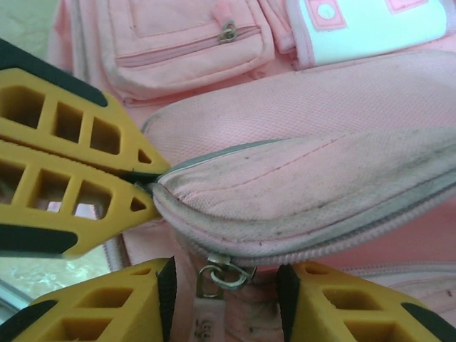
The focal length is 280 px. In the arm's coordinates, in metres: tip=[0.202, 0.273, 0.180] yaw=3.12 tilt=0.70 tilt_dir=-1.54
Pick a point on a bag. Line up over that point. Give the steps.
Bag: at (174, 46)
Spot straight below the gripper: (228, 270)
Error right in the image ~ -0.039 m
Error up in the image ~ 0.134 m
Image right, in the arm's axes = (cos(yaw), sin(yaw)) = (cos(3.12), sin(3.12)) = (-1.000, 0.022)
Image up, in the arm's axes = (-sin(yaw), cos(yaw)) = (-0.022, -1.000)
Move = error right * image right + error up * image up = -0.039 * (-1.000, 0.022) + 0.134 * (-0.022, -1.000) = (0.036, -0.135) m
New position = tip + move = (0.202, 0.273) + (0.036, -0.135) = (0.238, 0.138) m
Distance to move = sqrt(0.036**2 + (-0.135)**2) = 0.140 m
Lined up before the move (within 0.02 m)? 0.140 >= 0.02, so no
